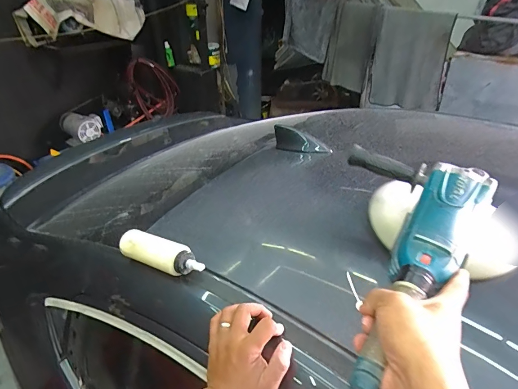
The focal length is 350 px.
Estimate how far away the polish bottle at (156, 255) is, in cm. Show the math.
Opposite edges: (120, 237), (204, 269)
True span ≈ 16.2 cm
Span in the image = sqrt((204 - 120)^2 + (269 - 237)^2) = 90 px
Distance = focal length * true span / span in the image = 350 * 16.2 / 90 = 63.0 cm
